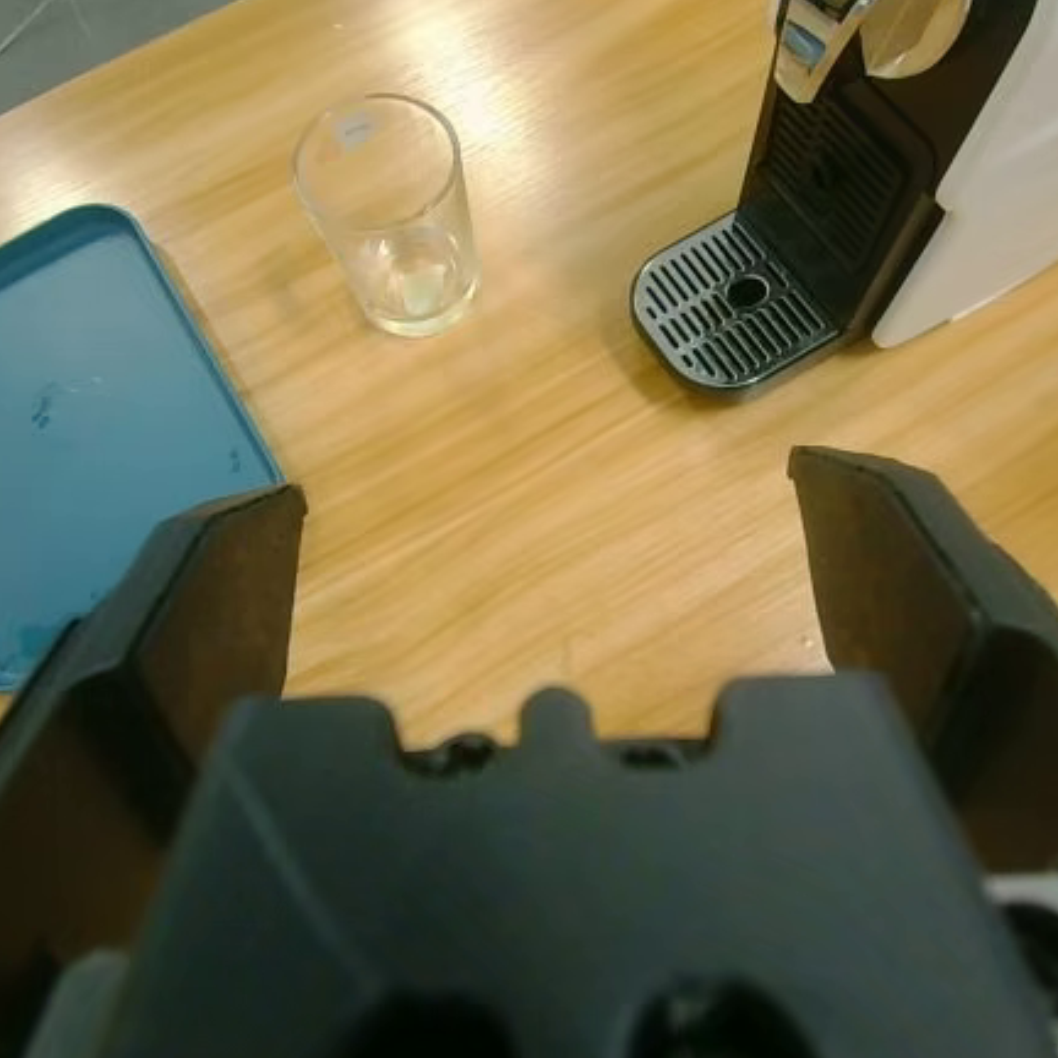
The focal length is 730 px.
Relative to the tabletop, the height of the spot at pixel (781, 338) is 2.4 cm.
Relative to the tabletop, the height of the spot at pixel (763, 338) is 2.4 cm.
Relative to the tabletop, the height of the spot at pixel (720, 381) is 2.5 cm.
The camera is 32.3 cm above the tabletop.
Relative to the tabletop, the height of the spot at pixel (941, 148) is 12.8 cm.
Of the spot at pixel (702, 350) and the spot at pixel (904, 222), the spot at pixel (702, 350) is lower.
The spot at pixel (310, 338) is 0.0 cm above the tabletop.
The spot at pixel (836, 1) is 16.5 cm above the tabletop.
